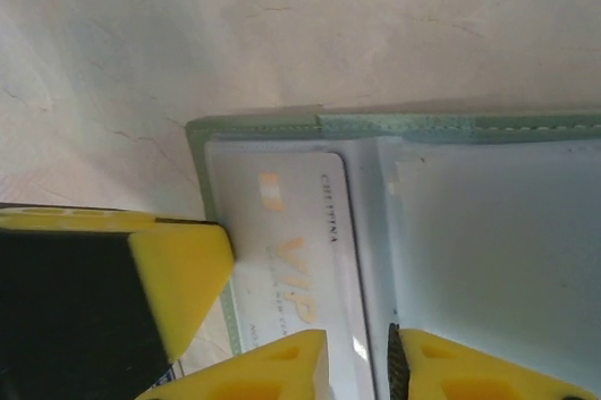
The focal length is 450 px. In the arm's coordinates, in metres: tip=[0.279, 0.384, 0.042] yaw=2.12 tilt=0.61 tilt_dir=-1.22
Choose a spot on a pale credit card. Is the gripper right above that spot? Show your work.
Pale credit card: pixel (281, 202)
Going straight down, the gripper lands at: (410, 300)
Error right in the picture ≈ -0.040 m
Error up in the picture ≈ 0.019 m
Picture right, in the arm's axes = (cos(yaw), sin(yaw)) = (cos(2.12), sin(2.12)) = (-0.522, 0.853)
Picture up, in the arm's axes = (-sin(yaw), cos(yaw)) = (-0.853, -0.522)
Move = error right * picture right + error up * picture up = -0.040 * (-0.522, 0.853) + 0.019 * (-0.853, -0.522) = (0.005, -0.044) m
Goal = tip + move = (0.279, 0.384) + (0.005, -0.044) = (0.284, 0.340) m
Distance to move = sqrt(0.005^2 + (-0.044)^2) = 0.044 m
Lined up (within 0.02 m)? 0.044 >= 0.02, so no
